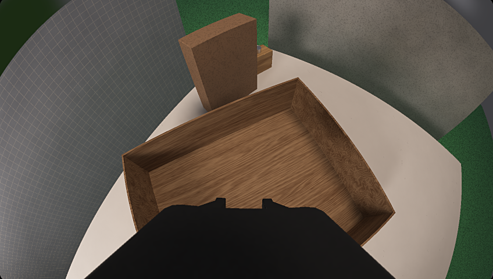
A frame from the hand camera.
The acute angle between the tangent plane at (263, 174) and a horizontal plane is 0°.
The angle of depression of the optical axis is 62°.
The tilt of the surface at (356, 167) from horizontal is 90°.
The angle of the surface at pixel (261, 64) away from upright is 0°.
